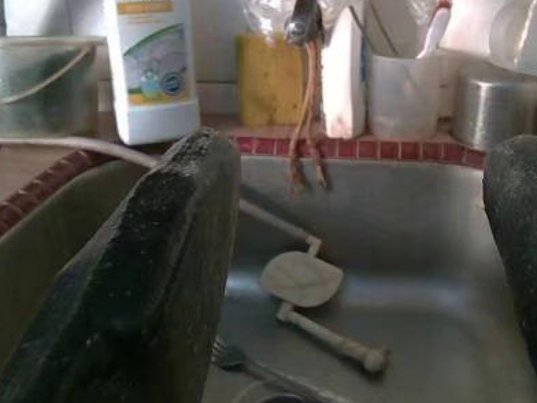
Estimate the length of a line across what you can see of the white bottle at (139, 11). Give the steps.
Physical span ≈ 7.2 cm
Edges: (105, 14), (188, 7)
Apparent span = √((188 - 105)² + (14 - 7)²) = 83 px
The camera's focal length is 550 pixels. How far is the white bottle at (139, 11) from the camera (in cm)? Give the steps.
Depth = focal length × physical span / apparent span = 550 × 7.2 / 83 = 47.7 cm
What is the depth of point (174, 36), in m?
0.498
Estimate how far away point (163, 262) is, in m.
0.062
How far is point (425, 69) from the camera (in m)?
0.512
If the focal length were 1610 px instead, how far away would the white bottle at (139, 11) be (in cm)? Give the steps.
Depth = focal length × physical span / apparent span = 1610 × 7.2 / 83 = 139.7 cm
